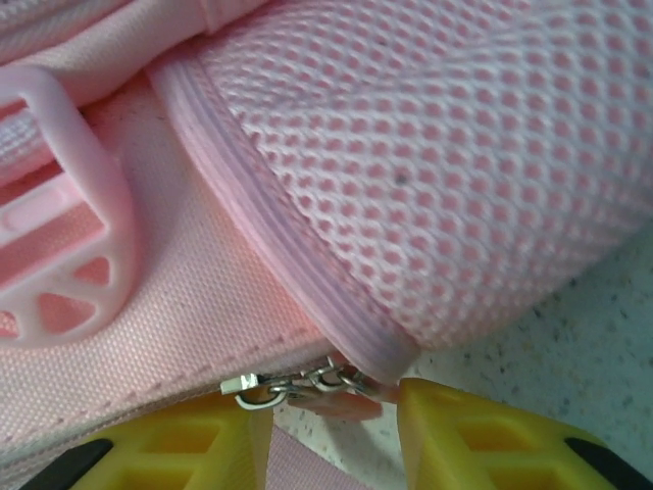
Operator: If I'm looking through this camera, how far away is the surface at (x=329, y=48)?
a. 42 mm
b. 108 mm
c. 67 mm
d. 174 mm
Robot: c
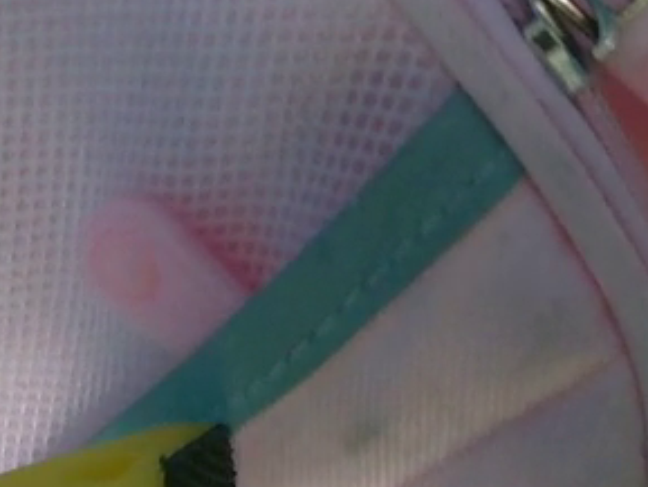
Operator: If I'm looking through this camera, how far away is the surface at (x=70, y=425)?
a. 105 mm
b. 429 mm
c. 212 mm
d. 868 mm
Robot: a
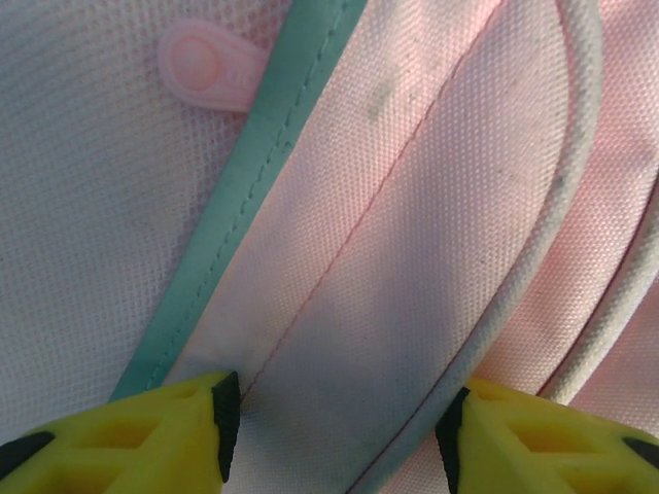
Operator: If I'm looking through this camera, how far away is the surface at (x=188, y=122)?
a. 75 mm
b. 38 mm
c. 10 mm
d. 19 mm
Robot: a
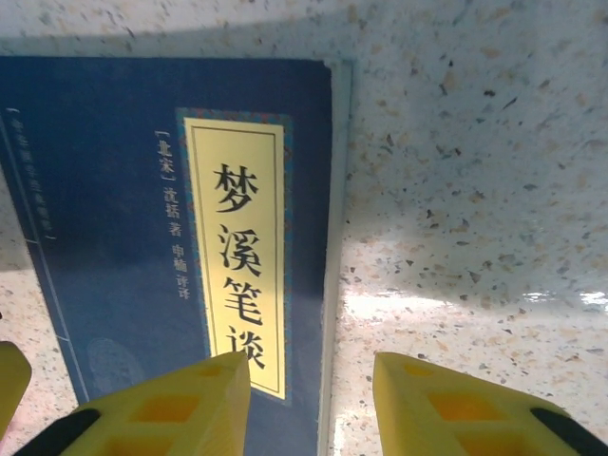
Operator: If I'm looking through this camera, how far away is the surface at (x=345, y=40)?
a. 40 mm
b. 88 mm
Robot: b
